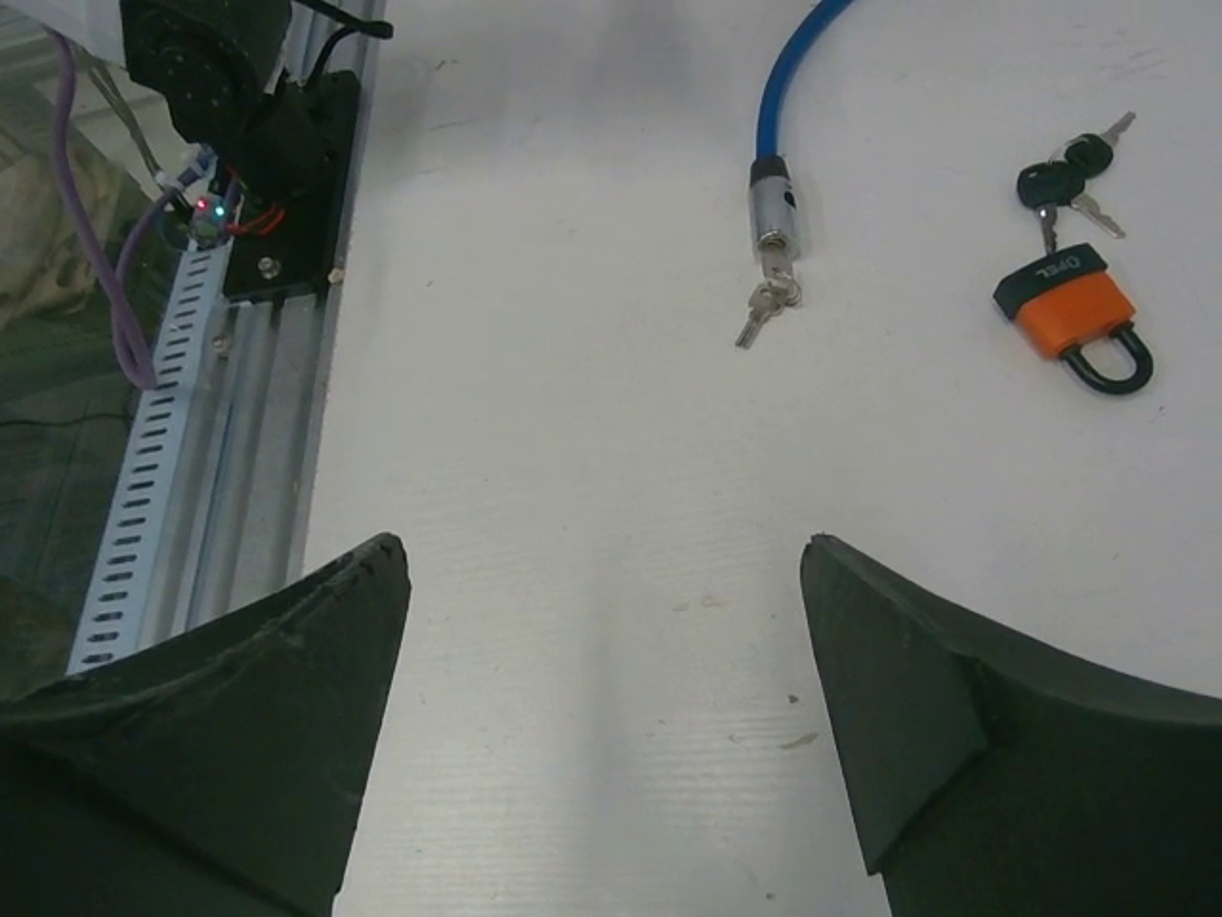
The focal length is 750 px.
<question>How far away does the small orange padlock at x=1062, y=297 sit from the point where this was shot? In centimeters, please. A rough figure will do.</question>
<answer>Around 34 centimeters.</answer>
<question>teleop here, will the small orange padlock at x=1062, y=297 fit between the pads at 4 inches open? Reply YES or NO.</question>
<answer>YES</answer>
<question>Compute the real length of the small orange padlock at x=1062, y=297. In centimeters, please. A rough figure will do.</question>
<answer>Roughly 7 centimeters at its longest.</answer>
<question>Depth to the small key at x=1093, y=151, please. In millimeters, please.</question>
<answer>384 millimeters.</answer>
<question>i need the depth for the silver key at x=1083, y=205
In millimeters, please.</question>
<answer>376 millimeters, roughly.</answer>
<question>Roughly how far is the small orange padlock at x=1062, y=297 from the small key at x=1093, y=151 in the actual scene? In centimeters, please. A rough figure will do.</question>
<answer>roughly 11 centimeters</answer>
